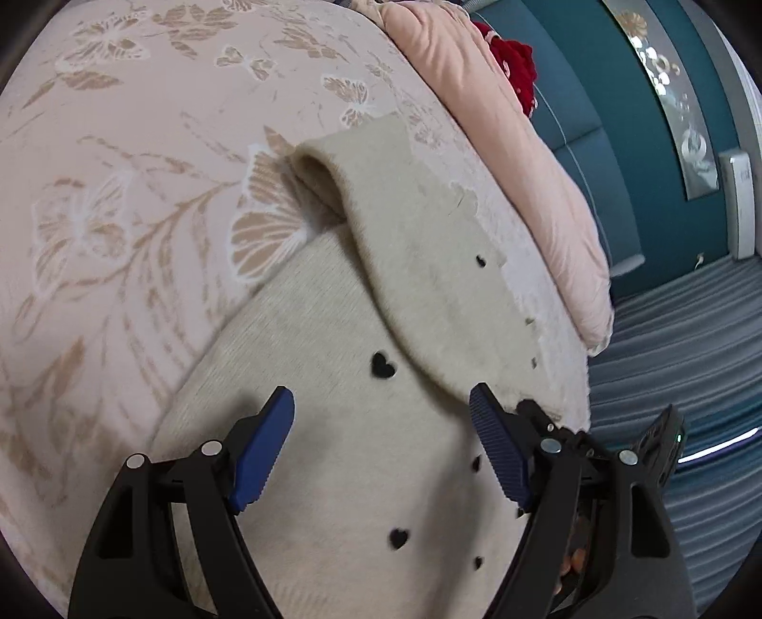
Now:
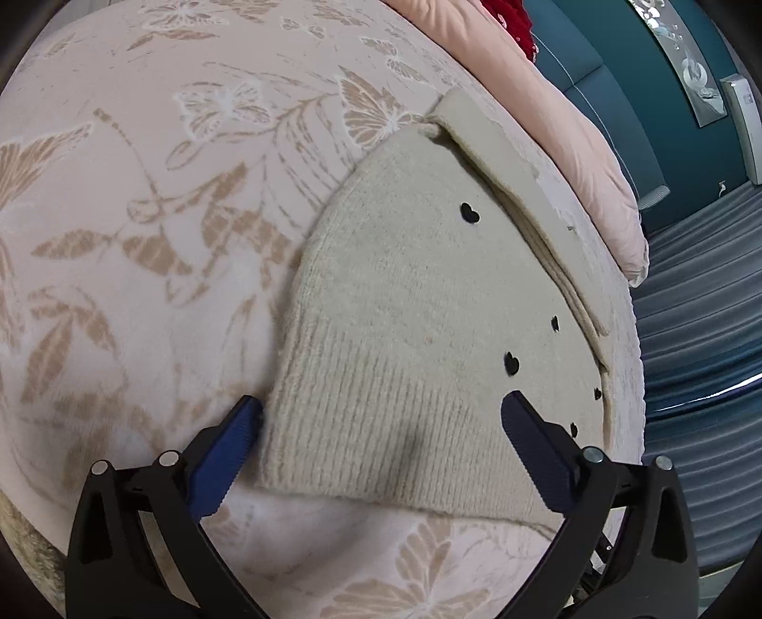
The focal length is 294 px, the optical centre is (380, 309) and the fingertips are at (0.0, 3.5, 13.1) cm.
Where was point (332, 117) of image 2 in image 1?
[214, 232]
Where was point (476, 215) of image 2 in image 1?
[392, 369]
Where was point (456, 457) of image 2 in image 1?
out of view
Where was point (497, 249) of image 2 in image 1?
[413, 407]
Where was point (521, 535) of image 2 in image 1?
out of view
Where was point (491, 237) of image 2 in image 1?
[408, 393]
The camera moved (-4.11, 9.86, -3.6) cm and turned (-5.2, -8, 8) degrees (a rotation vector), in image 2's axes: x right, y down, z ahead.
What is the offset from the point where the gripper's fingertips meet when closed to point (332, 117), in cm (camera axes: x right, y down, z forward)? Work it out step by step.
Same point in image 1: (214, 232)
Lens distortion: too large to triangulate
Depth by eye ≈ 18.3 cm
Right of the camera ≈ -3.5 cm
Down from the camera ≈ -14.3 cm
From the fingertips = (right, down, depth) − fingertips = (-3.5, -14.3, 18.3) − (0.0, 3.5, 13.1) = (-3.5, -17.8, 5.2) cm
Between the fingers? no
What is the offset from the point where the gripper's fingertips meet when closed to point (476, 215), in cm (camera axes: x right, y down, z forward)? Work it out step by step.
Same point in image 1: (392, 369)
Lens distortion: small
With the camera's turn undone = (392, 369) rotated by (5.2, 8, -8) degrees = (440, 337)
Parallax in y = 337 − 215 = 122 px
Pixels from centre = 337 − 309 = 28 px
Depth = (focal length × move down − pixels from centre × move ahead) / parallax = (294 × 9.86 − 28 × (-3.6)) / 122 = (2898.84 − (-100.8)) / 122 = 2999.64 / 122 = 24.6 cm
Right of the camera ≈ 8.7 cm
Down from the camera ≈ -8.4 cm
From the fingertips = (right, down, depth) − fingertips = (8.7, -8.4, 24.6) − (0.0, 3.5, 13.1) = (8.7, -11.9, 11.5) cm
Between the fingers? no
